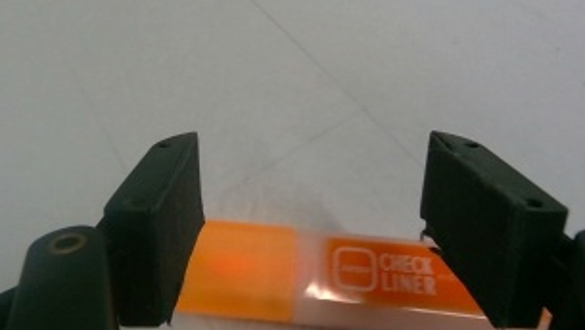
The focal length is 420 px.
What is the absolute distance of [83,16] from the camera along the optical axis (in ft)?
0.649

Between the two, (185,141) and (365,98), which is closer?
(185,141)

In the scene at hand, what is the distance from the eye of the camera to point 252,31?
0.194m

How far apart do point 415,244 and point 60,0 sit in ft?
0.670

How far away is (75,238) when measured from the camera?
0.215 ft

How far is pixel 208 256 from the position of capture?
0.122 meters

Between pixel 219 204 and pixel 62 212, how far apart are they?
56 millimetres

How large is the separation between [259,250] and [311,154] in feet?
0.166

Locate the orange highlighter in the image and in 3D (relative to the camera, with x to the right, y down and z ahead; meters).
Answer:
(321, 281), at (0.008, 0.032, 0.119)

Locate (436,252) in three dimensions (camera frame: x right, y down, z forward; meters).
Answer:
(0.041, 0.025, 0.124)

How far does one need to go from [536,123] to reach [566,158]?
17mm

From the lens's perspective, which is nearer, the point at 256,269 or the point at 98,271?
the point at 98,271

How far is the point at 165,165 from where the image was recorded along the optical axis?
0.080 metres

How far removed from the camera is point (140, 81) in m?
0.177

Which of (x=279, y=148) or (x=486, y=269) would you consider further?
(x=279, y=148)

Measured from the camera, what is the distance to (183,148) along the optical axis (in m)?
0.088

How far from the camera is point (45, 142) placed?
16.0 cm

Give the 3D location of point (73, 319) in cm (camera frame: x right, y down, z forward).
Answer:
(-2.7, 1.9, 5.1)
